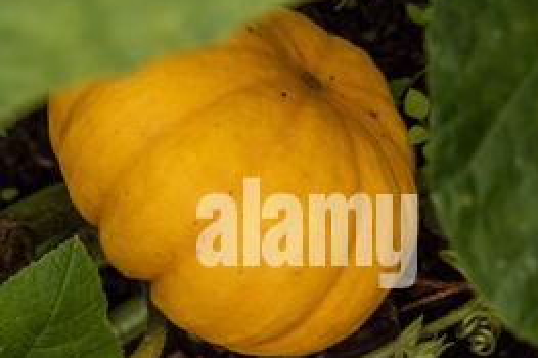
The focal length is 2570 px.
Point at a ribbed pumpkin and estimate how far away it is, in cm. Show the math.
Location: (217, 146)
Endpoints: (54, 146), (414, 191)
Apparent size = √((414 − 54)² + (191 − 146)²) = 363 px
Actual size ≈ 17.5 cm
Distance = focal length × actual size ÷ apparent size = 2570 × 17.5 ÷ 363 = 123.9 cm
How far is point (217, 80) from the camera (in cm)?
122.7
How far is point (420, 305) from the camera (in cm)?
145.4
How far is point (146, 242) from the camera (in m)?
1.239
